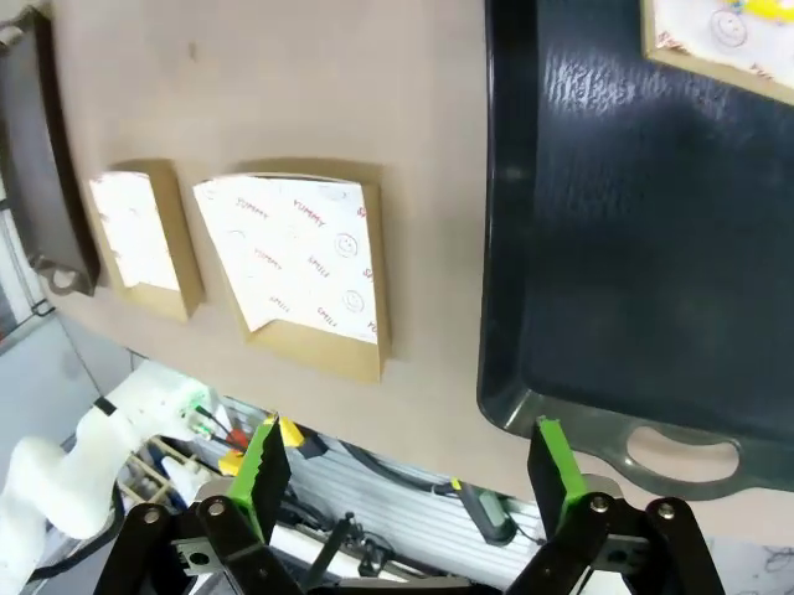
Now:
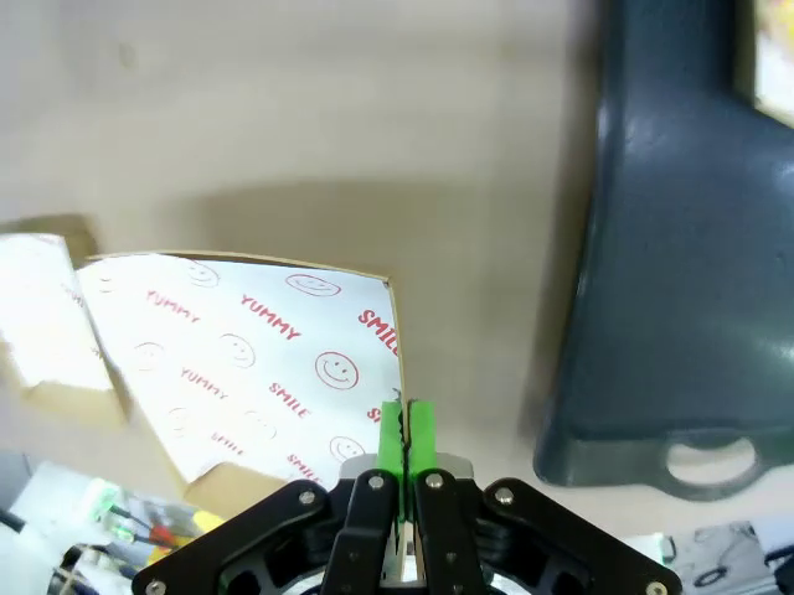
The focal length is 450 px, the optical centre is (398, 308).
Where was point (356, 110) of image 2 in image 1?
[334, 86]
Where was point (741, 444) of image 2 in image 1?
[722, 449]
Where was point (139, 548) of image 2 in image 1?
[215, 448]
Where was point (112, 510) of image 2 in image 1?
[197, 409]
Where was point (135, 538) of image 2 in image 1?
[212, 437]
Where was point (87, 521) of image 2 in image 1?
[172, 415]
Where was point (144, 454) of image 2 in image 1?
[208, 349]
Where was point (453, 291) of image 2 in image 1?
[414, 233]
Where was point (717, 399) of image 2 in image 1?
[687, 386]
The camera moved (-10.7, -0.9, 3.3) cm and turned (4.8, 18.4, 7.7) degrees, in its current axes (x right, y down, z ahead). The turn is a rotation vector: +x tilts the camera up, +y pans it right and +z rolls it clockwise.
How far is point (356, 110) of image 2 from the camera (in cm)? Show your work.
Same point in image 1: (334, 86)
Lens distortion: too large to triangulate
Depth by eye ≈ 18.6 cm
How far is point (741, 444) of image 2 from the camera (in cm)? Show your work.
Same point in image 1: (722, 449)
Lens distortion: too large to triangulate
Depth by eye ≈ 24.8 cm
